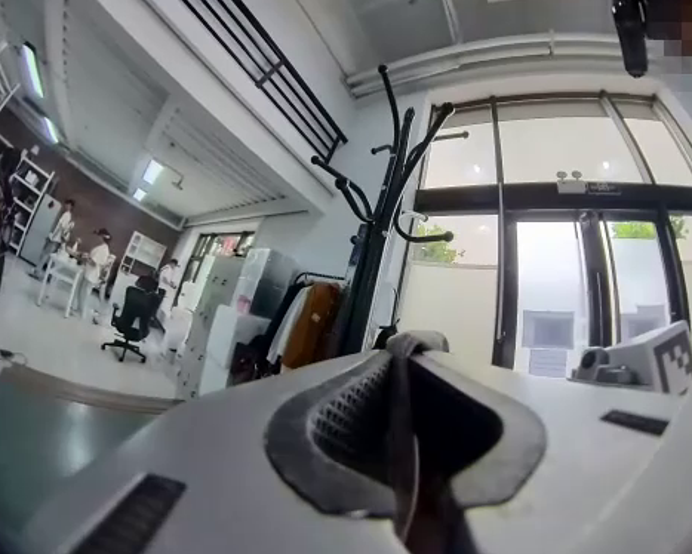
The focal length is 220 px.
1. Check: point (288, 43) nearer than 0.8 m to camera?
No
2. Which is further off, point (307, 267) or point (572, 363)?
point (307, 267)
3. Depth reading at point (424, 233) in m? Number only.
2.19
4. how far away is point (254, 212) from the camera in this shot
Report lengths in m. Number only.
3.50
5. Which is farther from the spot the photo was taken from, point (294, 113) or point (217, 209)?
point (217, 209)
